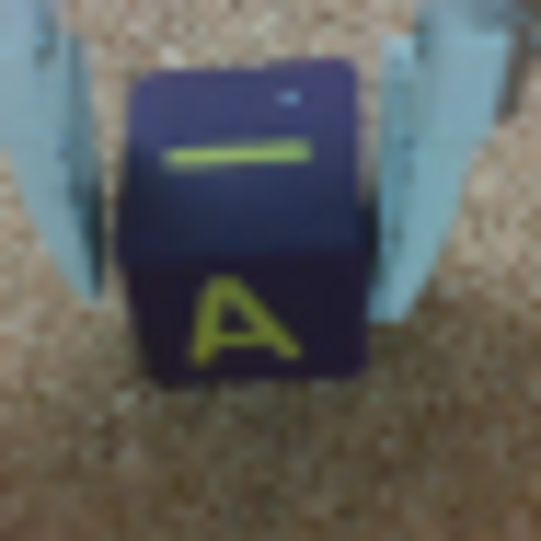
[request] Tell me the distance between the camera and the spot at pixel column 201, row 489.
A. 0.188 meters
B. 0.088 meters
[reply] A. 0.188 meters
[request] Please compare the spot at pixel column 224, row 477 and the spot at pixel column 178, row 28 and say which is nearer to the camera.
A. the spot at pixel column 224, row 477
B. the spot at pixel column 178, row 28
[reply] A. the spot at pixel column 224, row 477
[request] What's the distance from my viewpoint to the spot at pixel column 155, row 535?
A. 0.184 meters
B. 0.330 meters
C. 0.103 meters
[reply] A. 0.184 meters
[request] Looking at this photo, what's the depth of the spot at pixel column 63, row 454?
A. 0.802 meters
B. 0.392 meters
C. 0.192 meters
D. 0.094 meters
[reply] C. 0.192 meters
